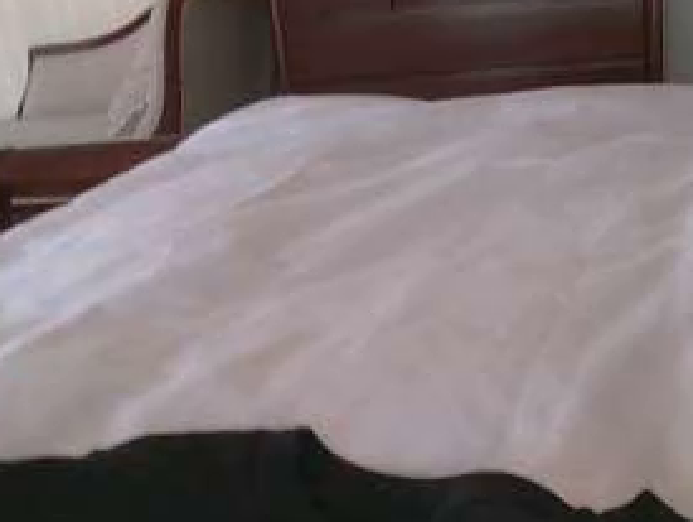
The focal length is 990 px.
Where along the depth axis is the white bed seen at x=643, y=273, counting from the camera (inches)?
around 24.1 inches
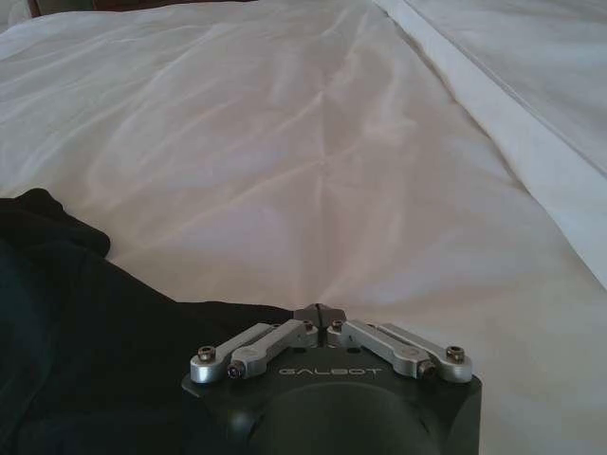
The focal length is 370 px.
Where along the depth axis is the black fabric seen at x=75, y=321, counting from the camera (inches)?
around 7.4 inches
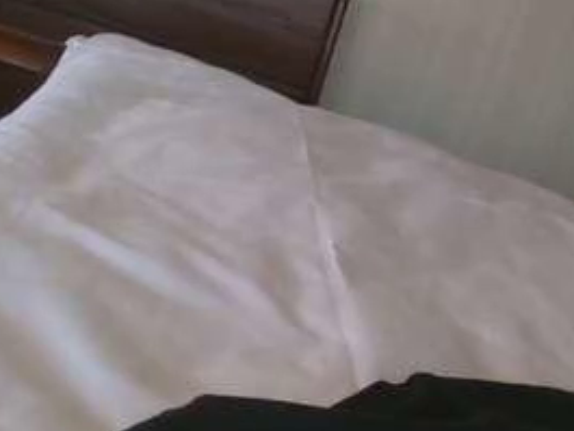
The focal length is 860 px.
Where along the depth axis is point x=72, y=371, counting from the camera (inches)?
around 15.3 inches
